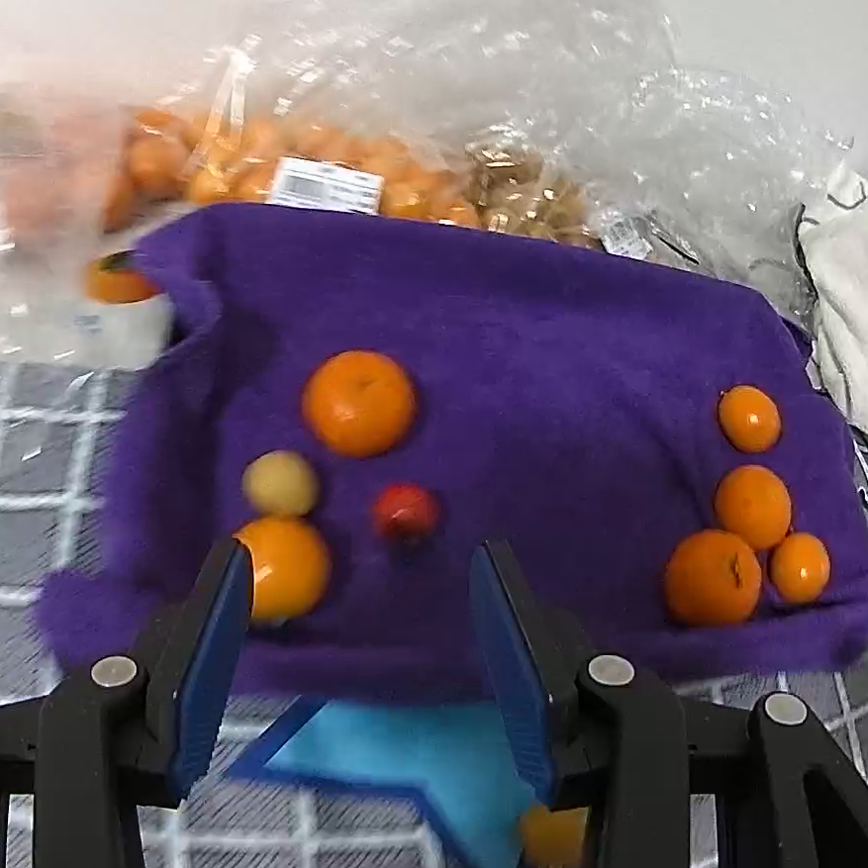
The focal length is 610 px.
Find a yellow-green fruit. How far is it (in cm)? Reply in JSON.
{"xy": [280, 483], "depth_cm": 21.0}
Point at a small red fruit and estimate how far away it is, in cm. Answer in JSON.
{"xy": [404, 511], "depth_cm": 21.1}
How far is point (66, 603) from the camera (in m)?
0.150
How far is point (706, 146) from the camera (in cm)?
33.4
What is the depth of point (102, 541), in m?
0.174
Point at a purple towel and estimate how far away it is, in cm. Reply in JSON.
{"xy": [521, 328], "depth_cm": 30.4}
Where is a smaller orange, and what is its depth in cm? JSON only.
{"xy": [285, 567], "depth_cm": 18.5}
